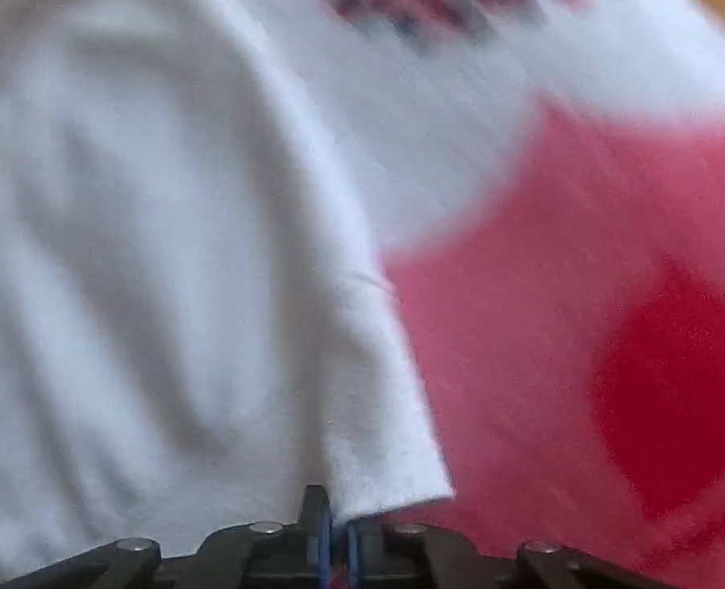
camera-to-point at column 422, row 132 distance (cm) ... 17.2
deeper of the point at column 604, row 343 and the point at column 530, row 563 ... point at column 604, row 343
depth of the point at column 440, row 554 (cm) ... 8.3
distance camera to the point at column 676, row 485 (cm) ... 11.4
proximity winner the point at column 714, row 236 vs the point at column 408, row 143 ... point at column 714, row 236
